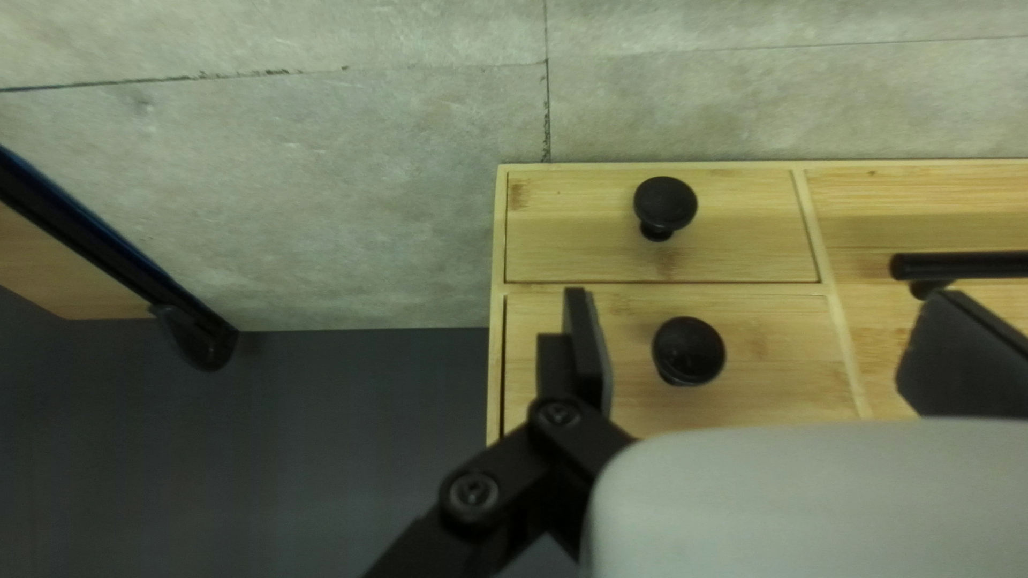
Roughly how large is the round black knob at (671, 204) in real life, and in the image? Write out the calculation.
Real span: about 2.8 cm
Opposite edges: (636, 215), (696, 197)
Span in pixels = sqrt((696 - 636)^2 + (215 - 197)^2) = 63 px
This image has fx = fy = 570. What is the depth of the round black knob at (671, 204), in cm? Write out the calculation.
Distance from the camera = focal length * real span / span in pixels = 570 * 2.8 / 63 = 25.3 cm
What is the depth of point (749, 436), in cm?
8.0
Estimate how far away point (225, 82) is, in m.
0.277
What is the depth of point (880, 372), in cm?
22.3
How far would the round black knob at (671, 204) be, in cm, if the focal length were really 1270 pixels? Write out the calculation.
Distance from the camera = focal length * real span / span in pixels = 1270 * 2.8 / 63 = 56.4 cm
